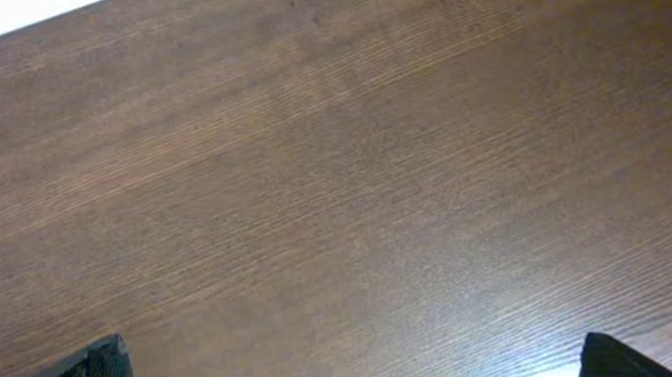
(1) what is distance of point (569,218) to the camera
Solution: 35.9 centimeters
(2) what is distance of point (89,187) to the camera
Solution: 33.4 centimeters
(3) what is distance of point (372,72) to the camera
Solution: 36.4 centimeters
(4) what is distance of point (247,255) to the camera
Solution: 33.5 centimeters
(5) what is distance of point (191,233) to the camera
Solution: 33.4 centimeters
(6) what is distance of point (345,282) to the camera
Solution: 33.8 centimeters
